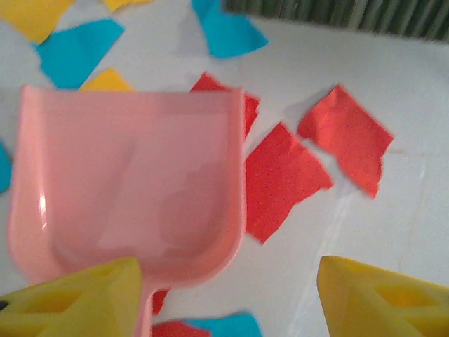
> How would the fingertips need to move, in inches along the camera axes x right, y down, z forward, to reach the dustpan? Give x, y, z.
(-2.5, -1.0, 3.8)
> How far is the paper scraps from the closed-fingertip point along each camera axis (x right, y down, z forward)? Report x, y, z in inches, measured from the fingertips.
(1.5, -1.1, 4.0)
